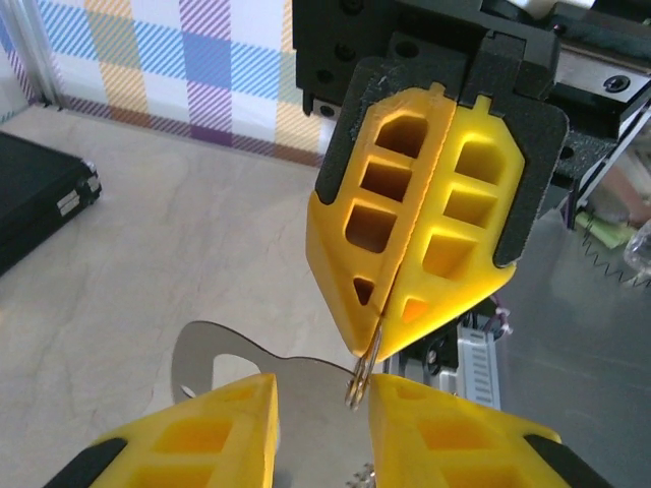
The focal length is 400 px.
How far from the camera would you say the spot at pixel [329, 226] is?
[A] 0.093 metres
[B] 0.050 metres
A
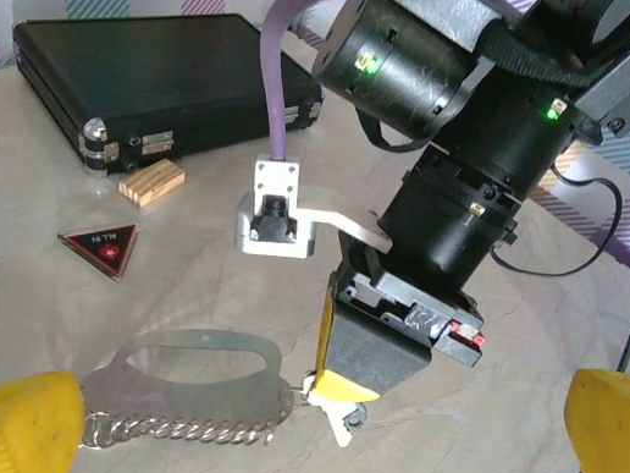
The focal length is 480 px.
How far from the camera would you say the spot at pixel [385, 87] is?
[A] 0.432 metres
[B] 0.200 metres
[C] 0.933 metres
B
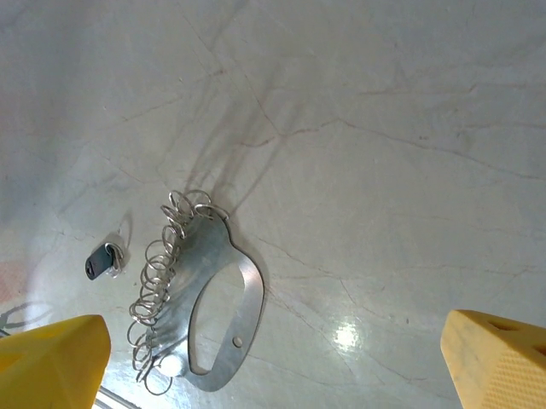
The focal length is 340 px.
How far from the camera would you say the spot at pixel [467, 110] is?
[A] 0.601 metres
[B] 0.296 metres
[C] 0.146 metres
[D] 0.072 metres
C
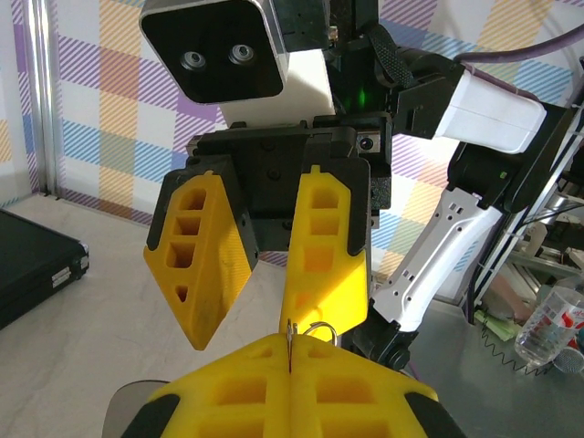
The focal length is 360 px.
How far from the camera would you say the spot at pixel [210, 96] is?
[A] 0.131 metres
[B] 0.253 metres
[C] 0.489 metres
A
